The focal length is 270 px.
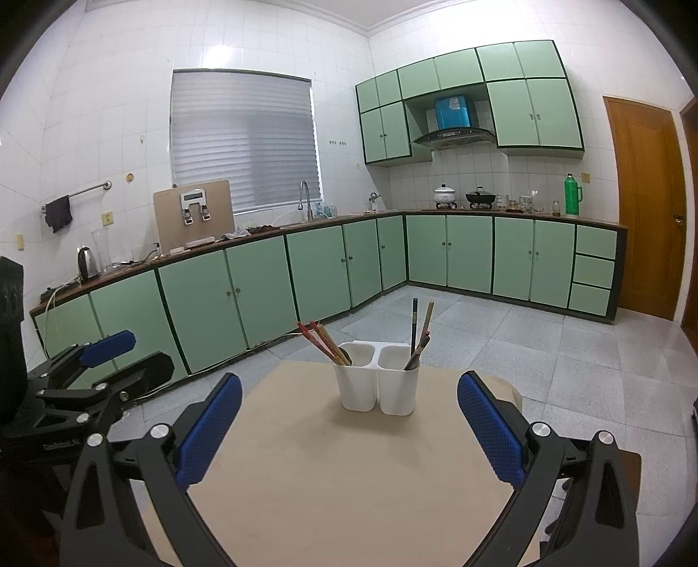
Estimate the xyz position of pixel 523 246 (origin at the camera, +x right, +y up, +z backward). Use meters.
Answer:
(1.379, 0.402, -1.773)

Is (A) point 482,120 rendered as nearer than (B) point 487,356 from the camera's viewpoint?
No

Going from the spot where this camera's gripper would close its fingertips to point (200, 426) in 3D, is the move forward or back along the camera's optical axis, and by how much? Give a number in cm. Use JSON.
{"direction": "back", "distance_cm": 5.3}

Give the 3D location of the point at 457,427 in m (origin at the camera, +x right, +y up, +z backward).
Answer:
(0.187, -0.226, -0.400)

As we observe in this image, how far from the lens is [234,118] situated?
5.524ft

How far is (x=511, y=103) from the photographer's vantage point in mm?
1431

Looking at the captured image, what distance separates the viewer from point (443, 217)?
223.9 centimetres

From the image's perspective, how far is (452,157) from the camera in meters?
2.421

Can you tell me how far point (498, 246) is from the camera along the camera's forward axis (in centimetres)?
194.2

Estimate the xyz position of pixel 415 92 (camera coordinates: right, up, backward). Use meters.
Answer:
(0.644, 2.004, -1.993)

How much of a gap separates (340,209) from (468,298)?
1.528m

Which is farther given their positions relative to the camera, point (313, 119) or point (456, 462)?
point (313, 119)

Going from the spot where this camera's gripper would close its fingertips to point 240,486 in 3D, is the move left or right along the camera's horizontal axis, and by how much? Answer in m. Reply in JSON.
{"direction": "left", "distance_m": 0.172}

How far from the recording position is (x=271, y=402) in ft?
1.709

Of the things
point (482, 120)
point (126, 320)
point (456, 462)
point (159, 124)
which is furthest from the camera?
point (482, 120)

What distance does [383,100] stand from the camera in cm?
228.1

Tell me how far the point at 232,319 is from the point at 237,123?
5.206 ft

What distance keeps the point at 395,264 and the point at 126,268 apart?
2258 mm

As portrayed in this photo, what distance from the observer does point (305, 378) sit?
600 mm

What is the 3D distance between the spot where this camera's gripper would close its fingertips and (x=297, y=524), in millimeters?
307

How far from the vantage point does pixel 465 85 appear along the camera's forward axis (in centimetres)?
163.7

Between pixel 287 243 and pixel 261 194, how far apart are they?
0.678m

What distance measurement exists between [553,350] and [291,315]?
176.2 centimetres

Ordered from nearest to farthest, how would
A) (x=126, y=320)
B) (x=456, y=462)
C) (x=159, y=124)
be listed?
(x=456, y=462) → (x=126, y=320) → (x=159, y=124)

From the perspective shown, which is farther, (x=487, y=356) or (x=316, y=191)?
(x=316, y=191)

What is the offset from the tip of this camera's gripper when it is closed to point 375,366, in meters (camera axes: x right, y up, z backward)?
(0.041, -0.075, -0.293)

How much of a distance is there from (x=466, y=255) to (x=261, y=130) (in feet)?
6.897
